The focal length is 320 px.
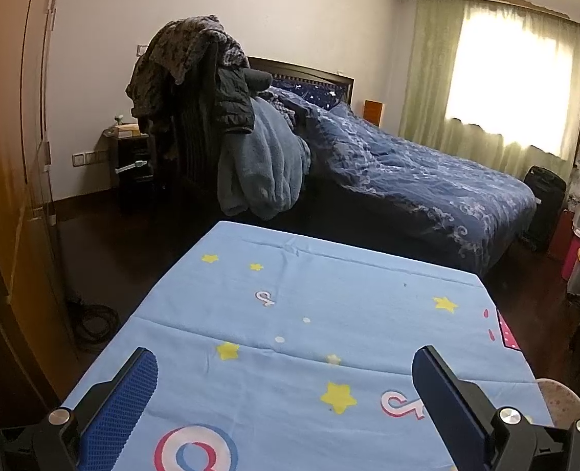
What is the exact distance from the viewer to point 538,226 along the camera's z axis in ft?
7.327

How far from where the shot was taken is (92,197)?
187.7cm

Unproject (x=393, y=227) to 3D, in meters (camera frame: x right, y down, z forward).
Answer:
(0.305, -0.025, 0.891)

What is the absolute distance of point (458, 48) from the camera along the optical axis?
2662 mm

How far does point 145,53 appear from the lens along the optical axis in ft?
2.846

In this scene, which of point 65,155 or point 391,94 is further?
point 391,94

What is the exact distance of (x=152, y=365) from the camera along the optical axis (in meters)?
0.101

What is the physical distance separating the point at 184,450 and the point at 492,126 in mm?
3585

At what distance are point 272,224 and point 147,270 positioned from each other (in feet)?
2.367

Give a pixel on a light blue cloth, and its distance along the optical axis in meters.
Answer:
(314, 369), 0.324 meters

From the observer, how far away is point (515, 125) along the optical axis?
2463 mm

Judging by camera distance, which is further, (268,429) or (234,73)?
(234,73)

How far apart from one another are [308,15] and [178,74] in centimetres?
237.5

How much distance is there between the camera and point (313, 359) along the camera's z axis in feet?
1.113

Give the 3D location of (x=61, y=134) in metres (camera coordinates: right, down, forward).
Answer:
(-1.481, -0.696, 1.576)

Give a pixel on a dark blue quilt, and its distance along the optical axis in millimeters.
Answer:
(416, 175), 1055 millimeters

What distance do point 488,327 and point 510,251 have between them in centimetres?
231.3

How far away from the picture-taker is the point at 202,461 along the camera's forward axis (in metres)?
0.207

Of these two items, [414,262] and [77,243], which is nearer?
[414,262]
